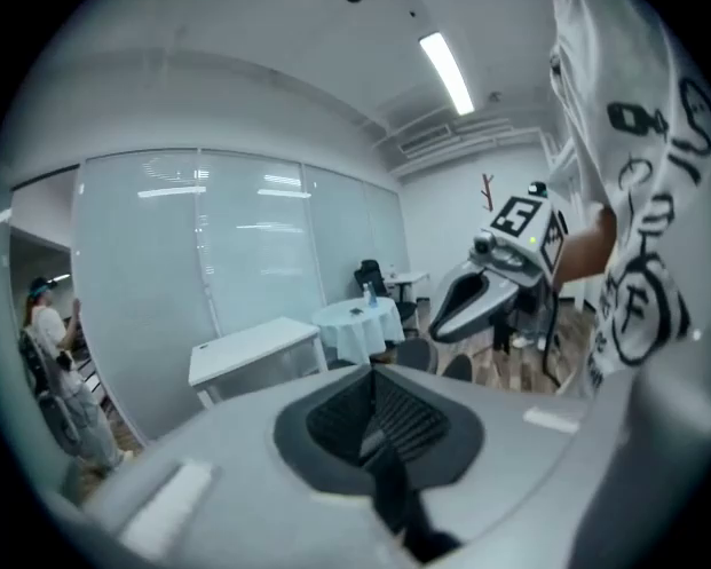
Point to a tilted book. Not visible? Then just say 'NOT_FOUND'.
NOT_FOUND

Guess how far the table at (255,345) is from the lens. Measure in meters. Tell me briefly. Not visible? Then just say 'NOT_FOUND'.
Its depth is about 1.11 meters.

